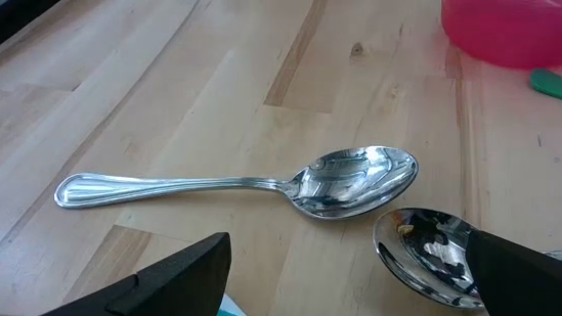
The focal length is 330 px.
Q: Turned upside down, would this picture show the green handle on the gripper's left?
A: yes
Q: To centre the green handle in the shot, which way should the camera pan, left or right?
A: right
